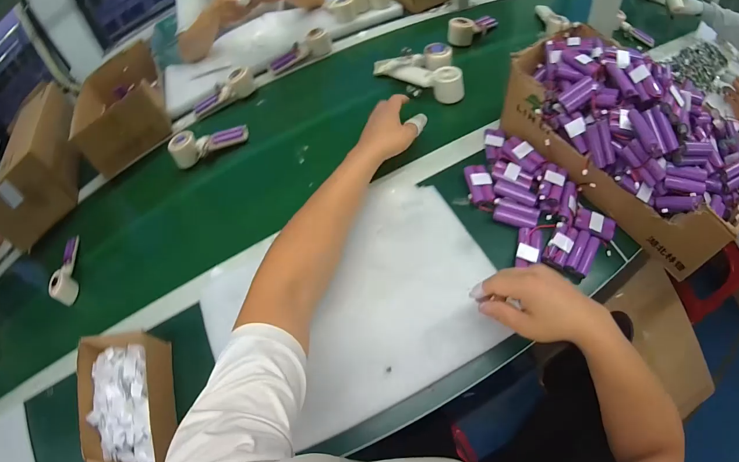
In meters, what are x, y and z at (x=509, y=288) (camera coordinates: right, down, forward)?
(0.143, 0.060, 0.347)

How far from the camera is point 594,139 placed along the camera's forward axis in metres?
0.41

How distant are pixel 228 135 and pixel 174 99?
264mm

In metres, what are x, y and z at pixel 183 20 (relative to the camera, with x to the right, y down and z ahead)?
(-0.571, -0.621, 0.831)

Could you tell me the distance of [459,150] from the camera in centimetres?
57.8

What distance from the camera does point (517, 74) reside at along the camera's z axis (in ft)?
1.47

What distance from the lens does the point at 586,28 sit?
1.532ft

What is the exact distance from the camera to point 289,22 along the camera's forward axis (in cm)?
84.5

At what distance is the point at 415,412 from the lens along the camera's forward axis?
40.3 cm

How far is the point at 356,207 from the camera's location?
1.558 ft

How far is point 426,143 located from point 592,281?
14.41 inches

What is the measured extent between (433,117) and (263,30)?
1.910 ft

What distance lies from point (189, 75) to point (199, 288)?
600mm

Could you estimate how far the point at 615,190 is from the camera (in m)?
0.42

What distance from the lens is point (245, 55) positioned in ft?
2.66

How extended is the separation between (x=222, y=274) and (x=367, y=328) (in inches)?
9.59

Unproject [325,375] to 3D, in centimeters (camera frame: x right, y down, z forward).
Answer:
(-5.6, 18.0, 41.9)
